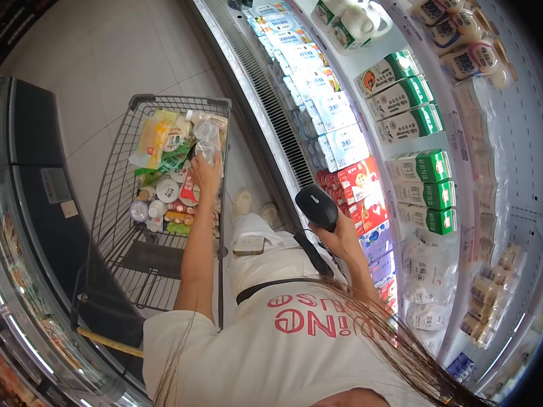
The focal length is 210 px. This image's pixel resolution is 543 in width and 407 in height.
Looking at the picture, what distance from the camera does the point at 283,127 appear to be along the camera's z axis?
2.962ft

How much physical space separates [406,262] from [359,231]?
22.6cm

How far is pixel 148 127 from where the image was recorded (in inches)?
25.75

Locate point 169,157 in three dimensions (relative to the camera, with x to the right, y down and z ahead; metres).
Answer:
(-0.357, -0.165, 0.664)

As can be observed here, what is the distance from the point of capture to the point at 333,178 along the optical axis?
740mm

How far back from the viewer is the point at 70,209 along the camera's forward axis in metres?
0.96

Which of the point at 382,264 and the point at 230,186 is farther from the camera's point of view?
the point at 230,186

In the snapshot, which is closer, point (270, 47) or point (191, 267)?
point (191, 267)

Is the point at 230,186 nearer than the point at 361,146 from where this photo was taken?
No

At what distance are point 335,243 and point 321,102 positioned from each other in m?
0.50

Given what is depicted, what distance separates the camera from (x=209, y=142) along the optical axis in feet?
2.09

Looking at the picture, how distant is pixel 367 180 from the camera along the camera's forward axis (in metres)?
0.72

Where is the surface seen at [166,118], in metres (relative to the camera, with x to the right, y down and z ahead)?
(-0.379, -0.317, 0.650)

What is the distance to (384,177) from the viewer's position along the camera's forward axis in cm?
62.7

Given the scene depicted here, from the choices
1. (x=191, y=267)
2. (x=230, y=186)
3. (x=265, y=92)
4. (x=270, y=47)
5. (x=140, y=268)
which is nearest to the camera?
(x=191, y=267)

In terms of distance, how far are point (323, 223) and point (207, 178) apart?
30.8 cm

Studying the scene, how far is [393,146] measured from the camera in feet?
1.82

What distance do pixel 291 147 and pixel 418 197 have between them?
594 mm

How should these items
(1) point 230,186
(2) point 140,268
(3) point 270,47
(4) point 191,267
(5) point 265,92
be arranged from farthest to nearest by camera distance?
(1) point 230,186 > (5) point 265,92 > (3) point 270,47 > (2) point 140,268 > (4) point 191,267

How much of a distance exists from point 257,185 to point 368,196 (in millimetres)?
783

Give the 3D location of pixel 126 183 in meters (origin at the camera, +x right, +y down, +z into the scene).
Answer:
(-0.559, -0.081, 0.668)

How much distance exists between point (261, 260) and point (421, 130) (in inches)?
20.58

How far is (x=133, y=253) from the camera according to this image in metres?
0.64
